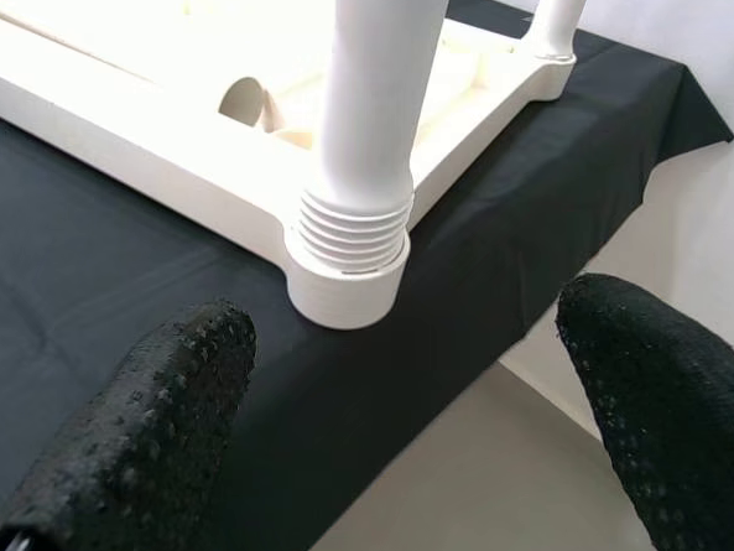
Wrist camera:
Question: Depth-wise, which is further back, the spot at 681,493 or the spot at 562,301?
Answer: the spot at 562,301

Question: Need to know the nearer one: the spot at 615,403 or the spot at 66,261.
Answer: the spot at 615,403

Question: Q: distance between the spot at 15,227 and the spot at 66,261? Roughly is fine.
Answer: ~39mm

Question: Compute the depth of the spot at 526,183 in camera coordinates. Roughly is fine.
Answer: ~325mm

